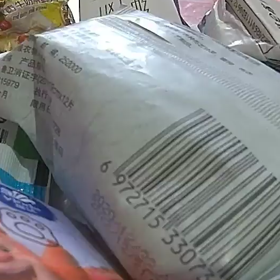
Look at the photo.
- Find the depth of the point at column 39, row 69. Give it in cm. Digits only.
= 9.6
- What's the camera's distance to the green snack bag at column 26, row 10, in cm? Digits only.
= 16.1
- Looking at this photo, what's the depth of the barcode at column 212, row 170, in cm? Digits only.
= 6.8
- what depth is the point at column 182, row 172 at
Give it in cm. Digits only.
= 6.9
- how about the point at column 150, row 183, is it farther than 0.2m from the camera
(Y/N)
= N
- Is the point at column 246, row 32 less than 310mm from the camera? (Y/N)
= Y
